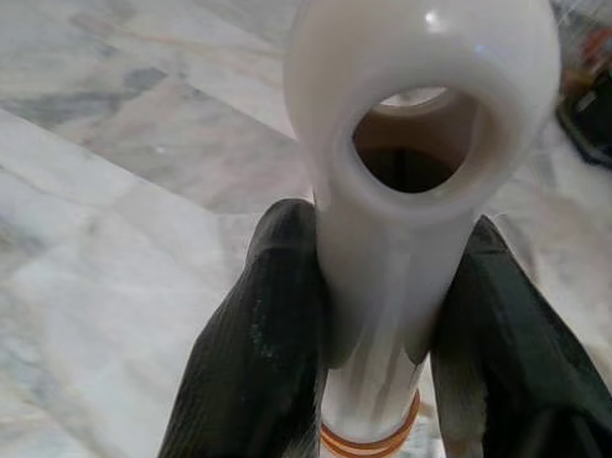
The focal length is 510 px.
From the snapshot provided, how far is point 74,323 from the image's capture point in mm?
816

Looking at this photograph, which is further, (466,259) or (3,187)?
(3,187)

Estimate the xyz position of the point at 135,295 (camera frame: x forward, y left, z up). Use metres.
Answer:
(0.865, 0.283, -0.110)

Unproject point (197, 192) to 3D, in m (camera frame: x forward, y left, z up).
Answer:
(1.008, 0.213, 0.073)

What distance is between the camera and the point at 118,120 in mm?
1043

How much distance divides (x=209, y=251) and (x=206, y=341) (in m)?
0.899

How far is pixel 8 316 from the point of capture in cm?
79.2

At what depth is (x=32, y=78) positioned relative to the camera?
1.026 metres

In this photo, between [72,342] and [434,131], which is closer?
[434,131]

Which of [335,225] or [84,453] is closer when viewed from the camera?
[335,225]

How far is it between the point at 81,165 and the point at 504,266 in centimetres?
99.6

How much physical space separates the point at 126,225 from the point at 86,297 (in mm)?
146

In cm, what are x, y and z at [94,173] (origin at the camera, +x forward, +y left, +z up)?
(95.4, 39.1, 10.3)

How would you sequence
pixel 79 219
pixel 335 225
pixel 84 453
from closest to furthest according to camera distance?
pixel 335 225, pixel 84 453, pixel 79 219

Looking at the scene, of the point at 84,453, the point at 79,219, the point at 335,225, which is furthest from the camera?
the point at 79,219

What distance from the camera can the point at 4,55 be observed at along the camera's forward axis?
1.035 meters

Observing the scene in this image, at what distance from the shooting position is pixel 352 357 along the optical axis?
0.275 ft

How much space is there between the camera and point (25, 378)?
2.466ft

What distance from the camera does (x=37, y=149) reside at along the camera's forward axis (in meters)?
0.944

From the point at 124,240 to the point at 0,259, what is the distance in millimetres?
185

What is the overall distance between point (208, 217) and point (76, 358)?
33.3 cm

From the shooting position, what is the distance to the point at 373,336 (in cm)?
7.8

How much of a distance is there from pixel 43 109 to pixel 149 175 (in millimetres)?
240
